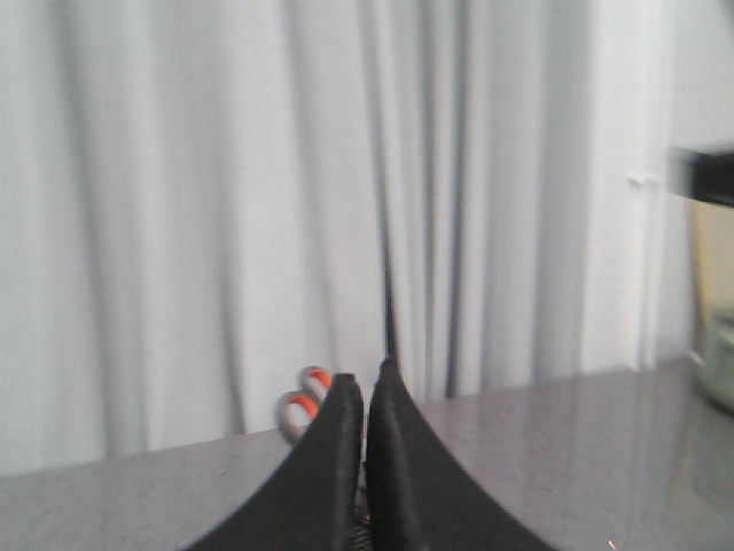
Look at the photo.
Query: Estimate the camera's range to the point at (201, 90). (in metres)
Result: about 0.643 metres
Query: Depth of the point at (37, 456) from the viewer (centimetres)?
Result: about 58.3 centimetres
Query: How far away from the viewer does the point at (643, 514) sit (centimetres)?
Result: about 56.7 centimetres
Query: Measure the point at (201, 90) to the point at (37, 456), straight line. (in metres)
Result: about 0.423 metres
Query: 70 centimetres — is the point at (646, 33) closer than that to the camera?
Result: no
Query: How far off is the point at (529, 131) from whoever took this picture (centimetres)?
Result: about 90.9 centimetres
